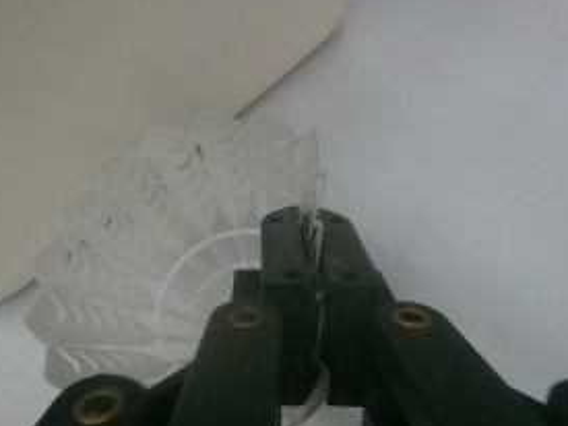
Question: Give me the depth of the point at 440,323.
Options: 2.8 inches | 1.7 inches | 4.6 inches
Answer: 2.8 inches

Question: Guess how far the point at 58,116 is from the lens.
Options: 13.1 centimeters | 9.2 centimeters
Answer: 13.1 centimeters

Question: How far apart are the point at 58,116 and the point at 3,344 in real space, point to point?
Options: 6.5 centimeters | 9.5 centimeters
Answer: 9.5 centimeters

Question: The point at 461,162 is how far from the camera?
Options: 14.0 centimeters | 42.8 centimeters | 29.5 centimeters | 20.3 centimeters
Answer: 20.3 centimeters

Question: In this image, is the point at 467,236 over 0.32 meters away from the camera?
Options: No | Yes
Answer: No

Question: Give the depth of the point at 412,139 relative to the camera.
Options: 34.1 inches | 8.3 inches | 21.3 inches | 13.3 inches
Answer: 8.3 inches

